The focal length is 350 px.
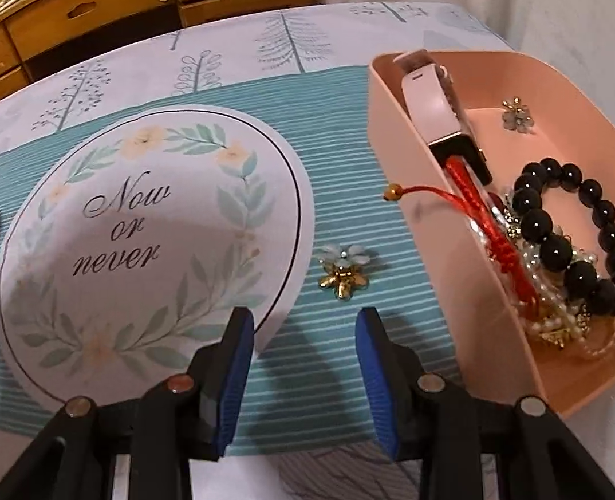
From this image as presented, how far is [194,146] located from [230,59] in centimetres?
10.8

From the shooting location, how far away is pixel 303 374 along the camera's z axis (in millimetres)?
125

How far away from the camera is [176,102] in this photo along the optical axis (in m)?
0.22

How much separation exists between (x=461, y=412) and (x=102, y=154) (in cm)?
23.9

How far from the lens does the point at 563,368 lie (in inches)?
4.27

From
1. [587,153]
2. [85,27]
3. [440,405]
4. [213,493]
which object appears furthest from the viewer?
[85,27]

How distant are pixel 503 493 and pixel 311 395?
7.8 centimetres

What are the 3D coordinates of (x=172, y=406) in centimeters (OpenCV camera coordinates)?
(-3.0, 3.6, 6.9)

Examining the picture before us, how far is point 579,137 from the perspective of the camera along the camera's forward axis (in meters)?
0.15

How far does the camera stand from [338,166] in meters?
0.18

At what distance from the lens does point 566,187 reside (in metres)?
0.15

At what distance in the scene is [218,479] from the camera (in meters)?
0.10

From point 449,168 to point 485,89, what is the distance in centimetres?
12.3

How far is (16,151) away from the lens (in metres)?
0.22

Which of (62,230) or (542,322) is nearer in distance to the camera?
(542,322)

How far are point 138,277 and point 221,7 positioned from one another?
32.07 inches

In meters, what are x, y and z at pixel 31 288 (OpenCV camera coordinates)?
(-0.153, 0.025, 0.149)

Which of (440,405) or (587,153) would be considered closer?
(440,405)

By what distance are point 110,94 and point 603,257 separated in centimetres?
36.6

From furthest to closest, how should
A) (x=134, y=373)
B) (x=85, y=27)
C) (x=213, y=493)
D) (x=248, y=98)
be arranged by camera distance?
(x=85, y=27) → (x=248, y=98) → (x=134, y=373) → (x=213, y=493)

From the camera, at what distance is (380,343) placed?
0.314 feet

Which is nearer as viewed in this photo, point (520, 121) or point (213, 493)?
point (213, 493)

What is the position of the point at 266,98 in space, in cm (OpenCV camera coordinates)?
(-2.7, -9.9, 21.5)
